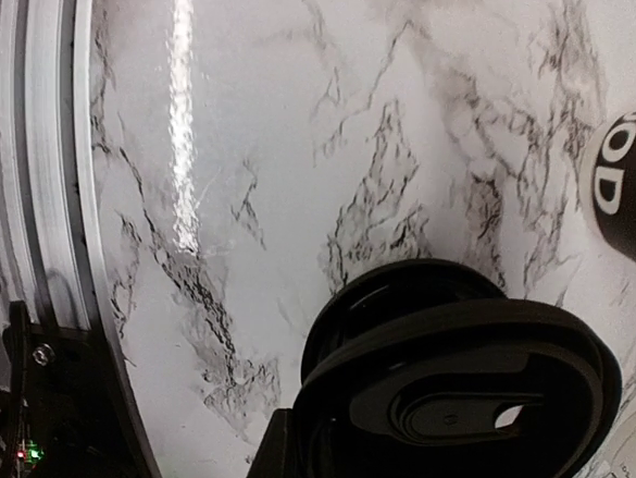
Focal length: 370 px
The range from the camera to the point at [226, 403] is seventeen centimetres.
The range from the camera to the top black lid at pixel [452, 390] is eight centimetres.
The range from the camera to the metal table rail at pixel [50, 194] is fourteen centimetres.
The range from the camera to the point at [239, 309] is fifteen centimetres.
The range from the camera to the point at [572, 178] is fourteen centimetres.
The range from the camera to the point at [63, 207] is fourteen centimetres.
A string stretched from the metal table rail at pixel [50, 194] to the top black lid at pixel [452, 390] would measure seventeen centimetres.
